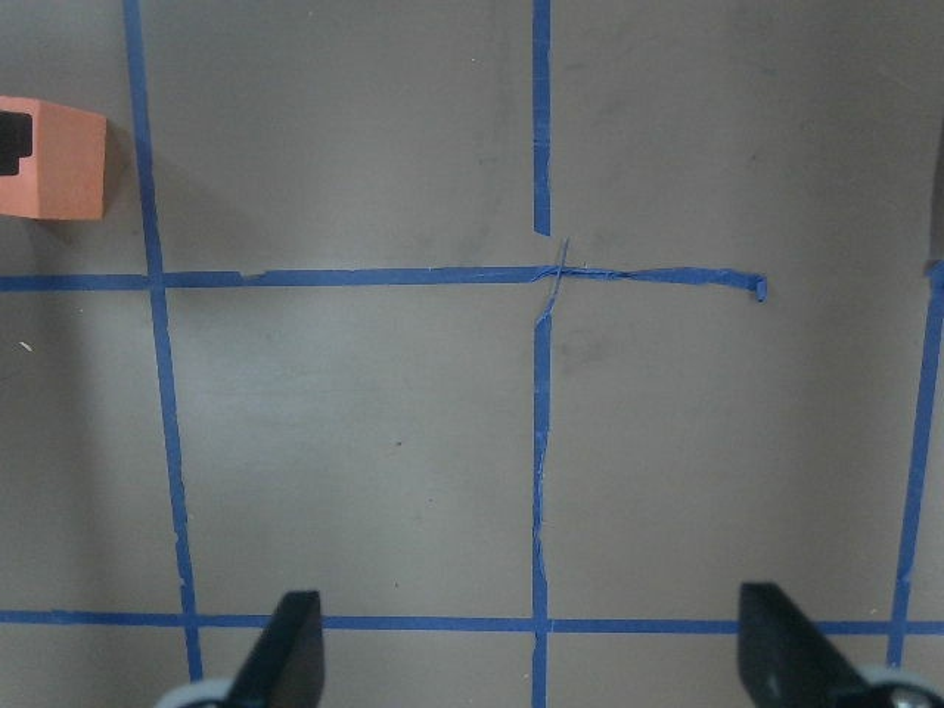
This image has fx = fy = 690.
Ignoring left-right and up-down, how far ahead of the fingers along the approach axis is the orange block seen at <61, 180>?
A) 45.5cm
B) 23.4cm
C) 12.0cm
B)

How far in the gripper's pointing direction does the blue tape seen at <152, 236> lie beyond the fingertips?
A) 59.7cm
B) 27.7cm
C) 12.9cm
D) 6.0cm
B)

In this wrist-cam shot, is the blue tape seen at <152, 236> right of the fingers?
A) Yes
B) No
B)

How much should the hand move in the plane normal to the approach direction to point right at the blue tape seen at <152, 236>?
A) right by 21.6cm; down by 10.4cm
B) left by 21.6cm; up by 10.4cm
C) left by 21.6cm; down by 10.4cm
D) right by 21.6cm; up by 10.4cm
B)

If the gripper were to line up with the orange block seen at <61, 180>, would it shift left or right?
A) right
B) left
B)

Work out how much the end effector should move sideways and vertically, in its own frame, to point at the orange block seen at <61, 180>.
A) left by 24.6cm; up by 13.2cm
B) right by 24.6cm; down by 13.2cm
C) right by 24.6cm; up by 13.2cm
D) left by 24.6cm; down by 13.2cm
A)

